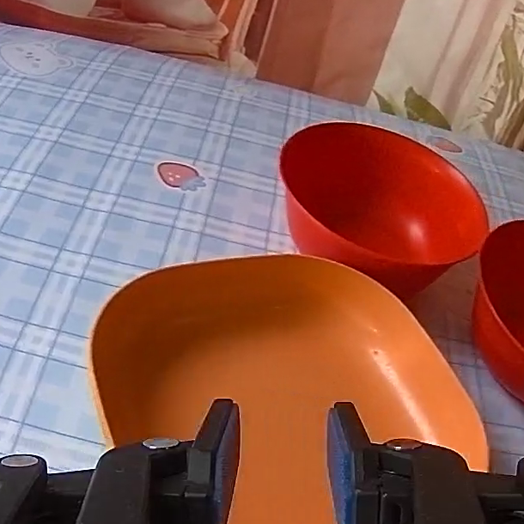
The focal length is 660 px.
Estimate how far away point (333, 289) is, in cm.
29.1
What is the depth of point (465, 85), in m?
0.56
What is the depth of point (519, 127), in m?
0.58
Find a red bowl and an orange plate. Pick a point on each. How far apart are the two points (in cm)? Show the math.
Red bowl: at (374, 200), depth ≈ 36.7 cm
Orange plate: at (289, 336), depth ≈ 28.9 cm
Offset across the image ≈ 8.4 cm
Depth offset = 36.7 - 28.9 = 7.8 cm
Straight-line distance = sqrt(offset across the image^2 + depth offset^2) = sqrt(8.4^2 + 7.8^2) = 11.5 cm
